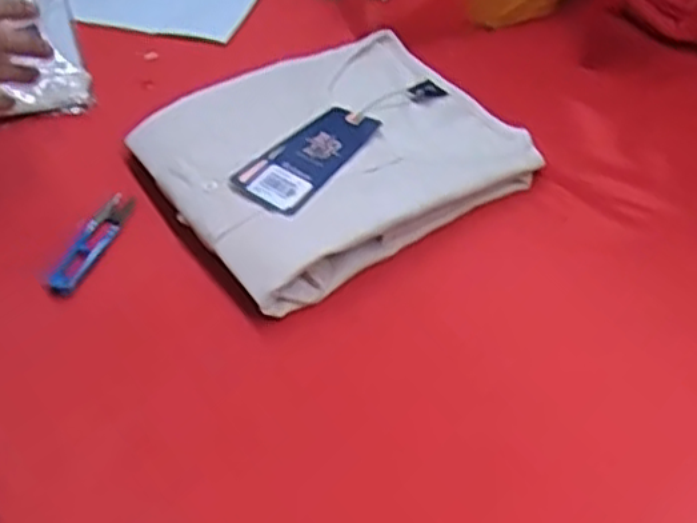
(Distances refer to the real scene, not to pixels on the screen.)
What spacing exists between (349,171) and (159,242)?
143 mm

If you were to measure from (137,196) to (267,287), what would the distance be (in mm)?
152

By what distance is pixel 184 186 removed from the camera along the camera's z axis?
594 millimetres

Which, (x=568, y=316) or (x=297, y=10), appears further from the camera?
(x=297, y=10)

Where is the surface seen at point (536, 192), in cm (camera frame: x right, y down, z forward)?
(13.9, -5.1, 64.2)

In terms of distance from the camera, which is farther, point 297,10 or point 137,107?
point 297,10

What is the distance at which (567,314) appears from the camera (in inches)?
23.38

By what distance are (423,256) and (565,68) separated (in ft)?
0.899

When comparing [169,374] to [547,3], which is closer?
[169,374]

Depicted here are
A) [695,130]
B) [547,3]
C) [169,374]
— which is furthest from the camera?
[547,3]

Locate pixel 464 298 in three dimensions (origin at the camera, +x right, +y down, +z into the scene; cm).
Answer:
(8.0, 2.5, 59.4)

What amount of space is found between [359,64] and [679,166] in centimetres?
26.8

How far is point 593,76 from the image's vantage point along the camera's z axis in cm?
76.3

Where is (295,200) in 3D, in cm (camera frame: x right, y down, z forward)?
(-3.6, -4.1, 58.6)

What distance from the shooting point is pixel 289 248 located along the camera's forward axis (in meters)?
0.561

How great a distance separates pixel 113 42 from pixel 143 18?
0.446ft

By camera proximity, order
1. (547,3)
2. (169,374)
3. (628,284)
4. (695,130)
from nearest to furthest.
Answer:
(169,374) → (628,284) → (695,130) → (547,3)

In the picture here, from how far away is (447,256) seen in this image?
0.604 metres

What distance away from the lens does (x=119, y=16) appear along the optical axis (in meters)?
0.865

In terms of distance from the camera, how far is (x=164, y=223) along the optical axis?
2.002 ft

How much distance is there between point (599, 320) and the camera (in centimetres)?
59.1

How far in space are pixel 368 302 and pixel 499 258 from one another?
0.100 meters

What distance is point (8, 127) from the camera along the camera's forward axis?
2.246ft
